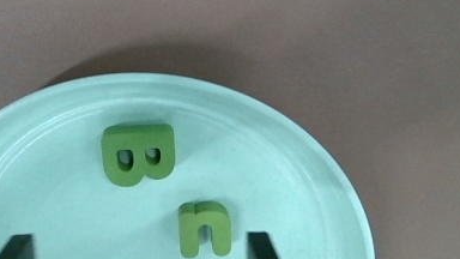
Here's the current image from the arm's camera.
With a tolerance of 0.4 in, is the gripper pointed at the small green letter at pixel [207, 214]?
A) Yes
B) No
B
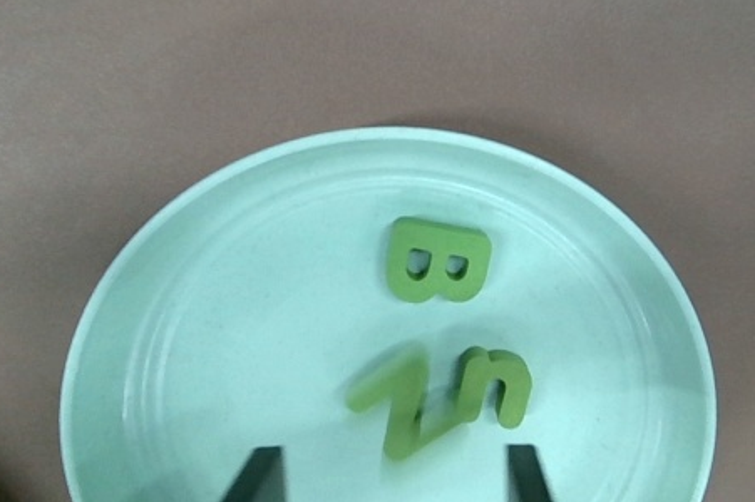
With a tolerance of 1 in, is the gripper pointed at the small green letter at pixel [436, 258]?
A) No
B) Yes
A
